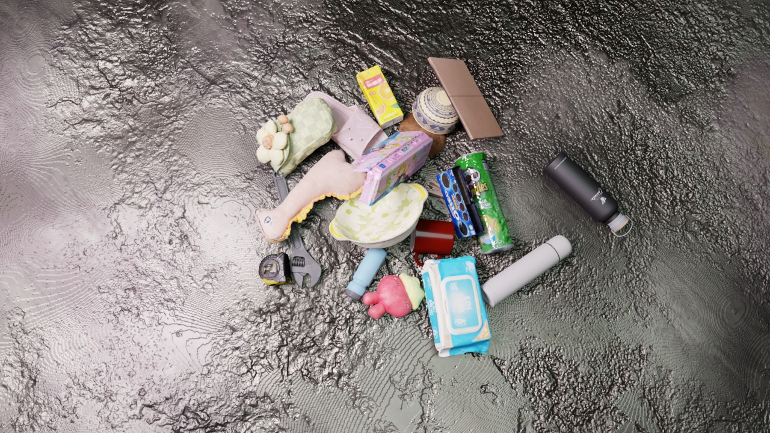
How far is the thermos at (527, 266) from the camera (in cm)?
119.6
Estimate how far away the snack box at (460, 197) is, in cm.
118.8
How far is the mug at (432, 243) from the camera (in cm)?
118.6
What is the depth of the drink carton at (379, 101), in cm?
126.0
